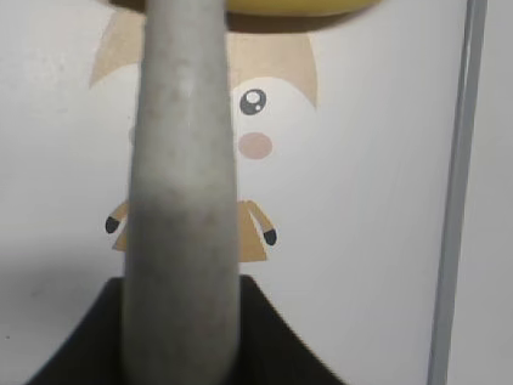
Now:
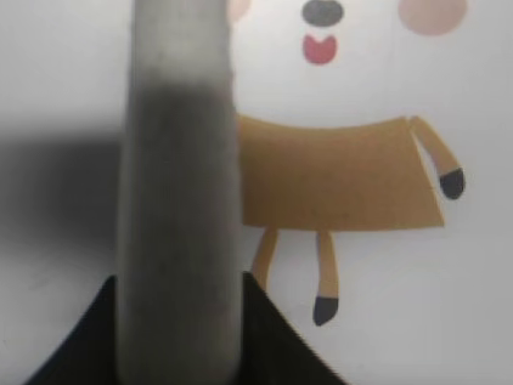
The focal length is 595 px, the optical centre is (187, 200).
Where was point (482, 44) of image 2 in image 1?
[280, 165]
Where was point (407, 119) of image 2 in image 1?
[245, 202]
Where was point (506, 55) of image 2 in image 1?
[292, 170]
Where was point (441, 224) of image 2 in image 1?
[265, 259]
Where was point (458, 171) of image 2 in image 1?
[273, 230]
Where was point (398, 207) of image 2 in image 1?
[243, 249]
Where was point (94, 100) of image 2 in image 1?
[78, 187]
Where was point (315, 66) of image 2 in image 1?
hidden
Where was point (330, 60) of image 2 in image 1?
hidden
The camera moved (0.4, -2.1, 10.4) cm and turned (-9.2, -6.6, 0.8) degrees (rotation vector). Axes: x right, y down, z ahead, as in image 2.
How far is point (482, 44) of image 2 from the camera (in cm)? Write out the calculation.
In image 1: (280, 165)
Lens distortion: small
Corrected for the turn = (280, 165) rotated by (9.2, 6.6, -0.8) degrees = (354, 63)
Disparity in x = 354 - 482 = -128 px
Pixels from centre = 354 - 187 = 167 px
Depth = (focal length * move right - pixels from centre * move ahead) / disparity = (595 * 0.4 - 167 * 10.4) / (-128) = (238 - 1736.8) / (-128) = -1498.8 / (-128) = 11.7 cm
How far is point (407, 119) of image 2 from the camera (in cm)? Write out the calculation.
In image 1: (245, 202)
Lens distortion: small
Corrected for the turn = (245, 202) rotated by (9.2, 6.6, -0.8) degrees = (316, 103)
Disparity in x = 316 - 407 = -91 px
Pixels from centre = 316 - 187 = 129 px
Depth = (focal length * move right - pixels from centre * move ahead) / disparity = (595 * 0.4 - 129 * 10.4) / (-91) = (238 - 1341.6) / (-91) = -1103.6 / (-91) = 12.1 cm
